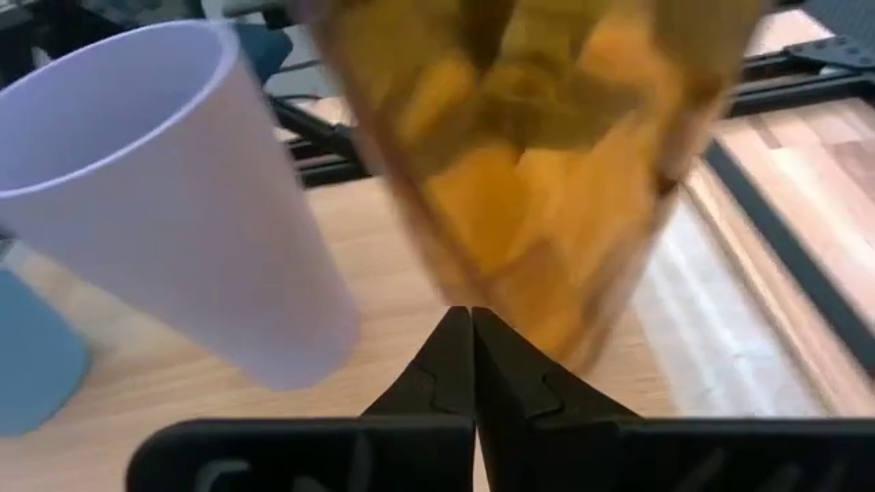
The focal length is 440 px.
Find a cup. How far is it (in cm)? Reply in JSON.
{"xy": [153, 196], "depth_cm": 10.1}
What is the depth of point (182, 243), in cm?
11.4
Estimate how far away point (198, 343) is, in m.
0.155
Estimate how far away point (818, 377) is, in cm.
15.9
